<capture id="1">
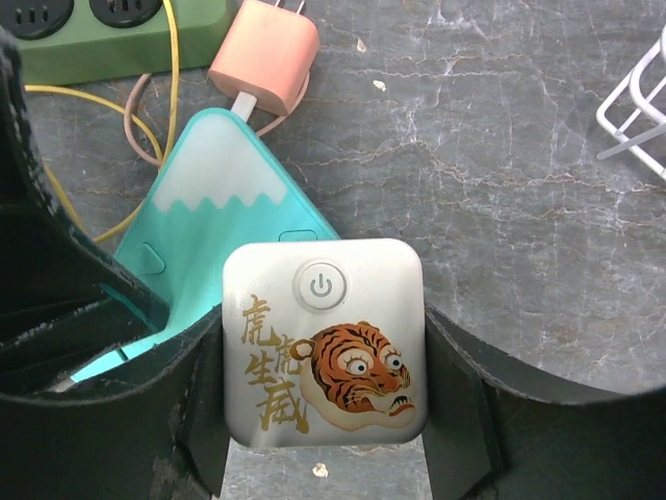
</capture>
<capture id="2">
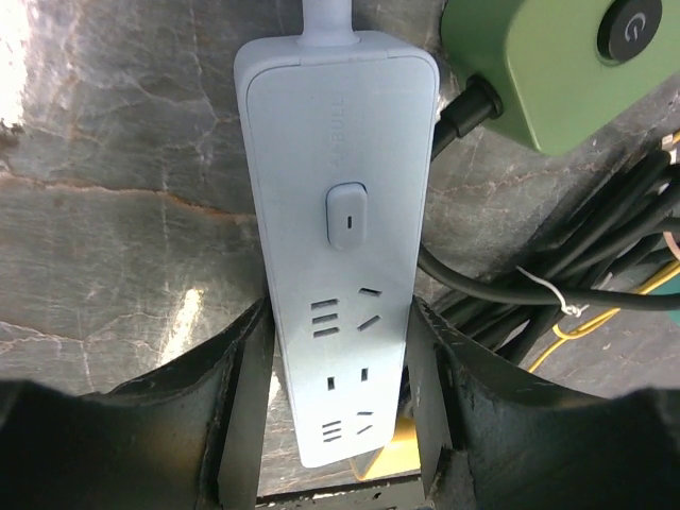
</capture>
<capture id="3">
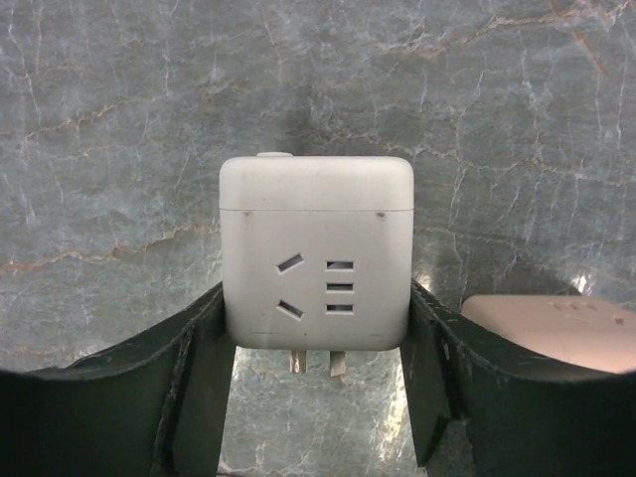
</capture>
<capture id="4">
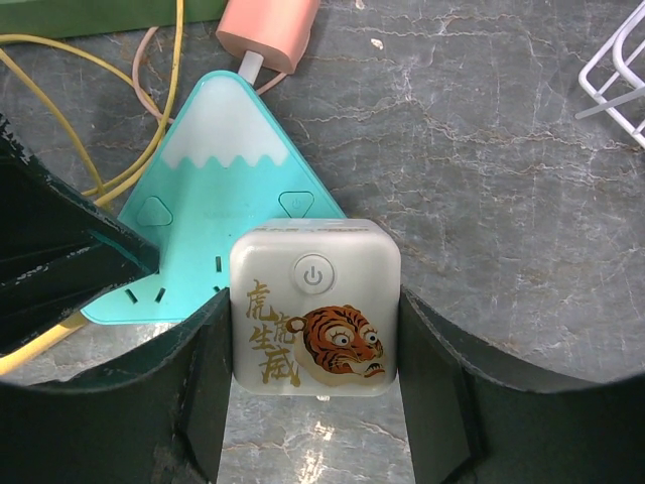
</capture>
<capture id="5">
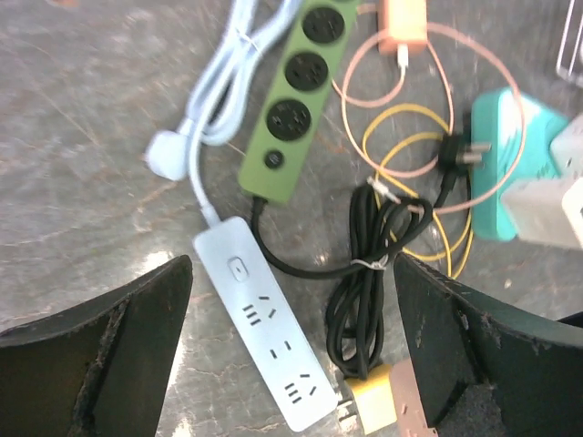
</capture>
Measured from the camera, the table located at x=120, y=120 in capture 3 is 0.164 meters away.
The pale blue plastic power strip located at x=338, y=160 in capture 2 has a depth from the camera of 0.095 meters.
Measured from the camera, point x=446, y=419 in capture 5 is 0.099 meters away.
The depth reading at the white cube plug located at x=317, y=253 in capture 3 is 0.105 meters.
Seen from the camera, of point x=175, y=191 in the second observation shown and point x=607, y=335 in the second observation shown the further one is point x=607, y=335 in the second observation shown.
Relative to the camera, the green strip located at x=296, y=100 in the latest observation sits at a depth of 0.290 meters.
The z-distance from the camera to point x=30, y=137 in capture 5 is 0.278 meters.
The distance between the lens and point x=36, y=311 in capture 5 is 0.271 meters.
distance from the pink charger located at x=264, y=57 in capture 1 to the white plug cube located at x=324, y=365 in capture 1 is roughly 0.155 meters
